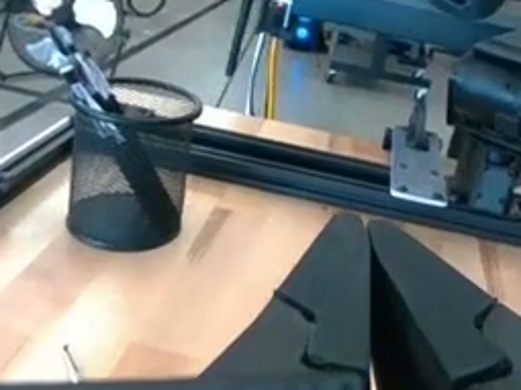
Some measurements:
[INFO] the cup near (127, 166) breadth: 7.7 cm
